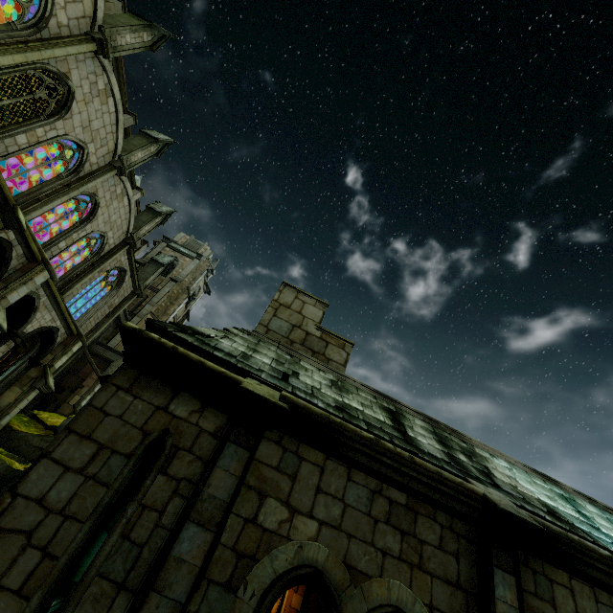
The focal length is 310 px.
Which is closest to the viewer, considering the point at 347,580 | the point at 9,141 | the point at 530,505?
the point at 347,580

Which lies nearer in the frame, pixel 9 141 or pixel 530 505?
pixel 530 505

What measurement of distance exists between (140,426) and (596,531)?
7700 mm

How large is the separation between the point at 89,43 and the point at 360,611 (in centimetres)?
2014

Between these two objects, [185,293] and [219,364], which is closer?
[219,364]

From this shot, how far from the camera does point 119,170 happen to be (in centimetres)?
1795

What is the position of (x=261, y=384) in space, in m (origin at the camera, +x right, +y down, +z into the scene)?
(-0.67, 1.17, 4.61)

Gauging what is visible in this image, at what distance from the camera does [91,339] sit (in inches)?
929

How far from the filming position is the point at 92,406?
376 centimetres

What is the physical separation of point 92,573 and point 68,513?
24.1 inches

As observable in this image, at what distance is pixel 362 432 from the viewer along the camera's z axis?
14.0 feet

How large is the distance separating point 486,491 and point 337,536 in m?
2.30

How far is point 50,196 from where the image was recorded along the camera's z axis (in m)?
15.0

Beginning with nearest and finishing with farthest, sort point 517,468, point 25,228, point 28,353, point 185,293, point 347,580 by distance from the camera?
point 347,580 → point 517,468 → point 25,228 → point 28,353 → point 185,293

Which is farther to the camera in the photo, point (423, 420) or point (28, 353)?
point (28, 353)

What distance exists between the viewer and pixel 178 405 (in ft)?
13.4

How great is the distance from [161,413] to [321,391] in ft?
8.52

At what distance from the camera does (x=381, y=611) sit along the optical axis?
11.0 ft

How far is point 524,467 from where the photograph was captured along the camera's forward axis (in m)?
6.62

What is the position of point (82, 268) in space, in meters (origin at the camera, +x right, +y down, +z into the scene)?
(-14.43, -2.44, 19.78)

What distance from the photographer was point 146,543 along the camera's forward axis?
10.5ft

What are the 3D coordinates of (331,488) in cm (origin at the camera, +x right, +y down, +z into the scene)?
(33, 235, 394)

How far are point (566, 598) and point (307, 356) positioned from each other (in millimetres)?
5136
